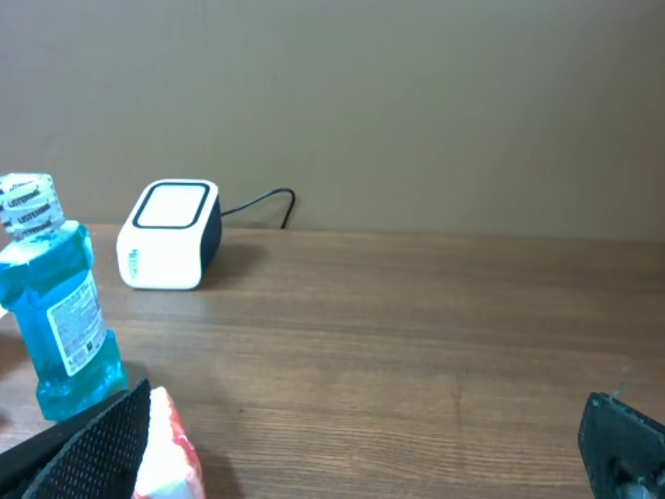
In camera coordinates, the bottle has a depth of 10.8 inches.
The along-axis distance from the fingertips to the white barcode scanner works out to 14.3 inches.
Laterally, the bottle lies away from the gripper tips by 7.9 inches to the left.
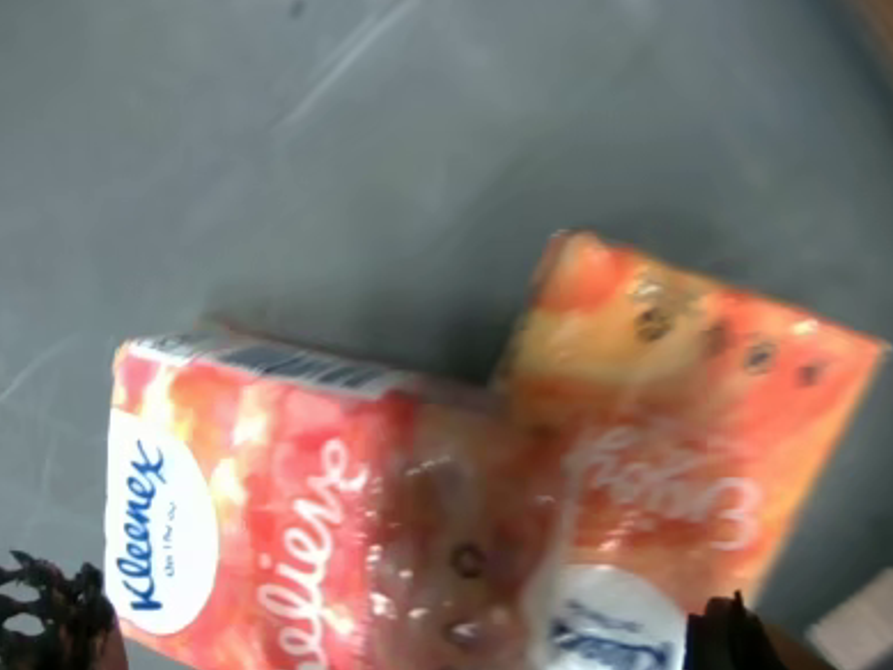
In camera coordinates, the wrapper at pixel [692, 384] has a depth of 4.4 inches.
Laterally, the wrapper at pixel [692, 384] lies away from the gripper tips by 1.7 inches to the right.
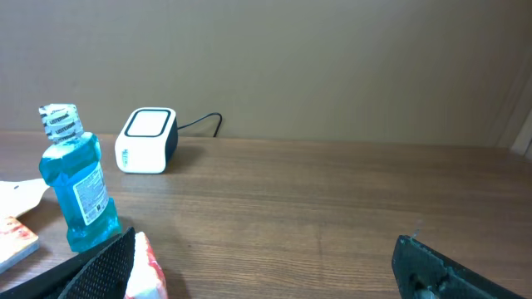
In camera coordinates, the white barcode scanner has a depth of 18.6 inches.
Laterally, the white barcode scanner lies away from the gripper tips by 8.2 inches to the left.
